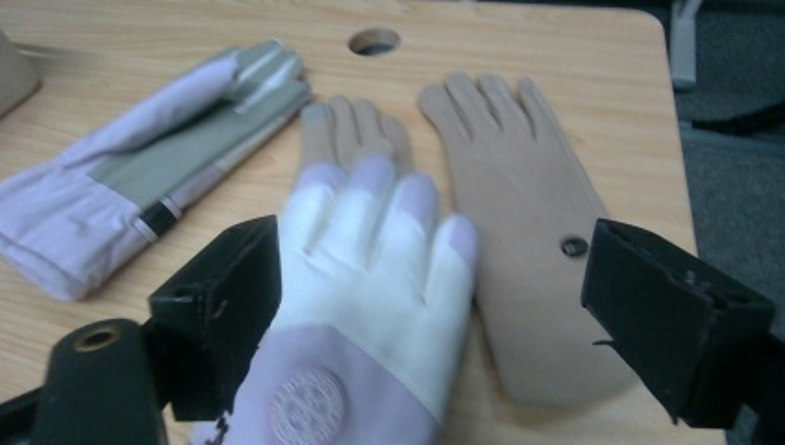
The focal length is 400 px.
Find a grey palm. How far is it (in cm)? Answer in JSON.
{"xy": [139, 175], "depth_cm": 25.8}
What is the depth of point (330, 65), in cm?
36.1
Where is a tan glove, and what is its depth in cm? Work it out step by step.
Position in the image: (347, 127)
Opposite edges: (303, 132), (406, 138)
Size in pixels = √((406 − 303)² + (138 − 132)²) = 103 px
Actual size ≈ 7.5 cm
Distance from the camera = focal length × actual size / size in pixels = 400 × 7.5 / 103 = 29.1 cm
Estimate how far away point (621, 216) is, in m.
0.240
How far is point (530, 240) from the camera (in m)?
0.223
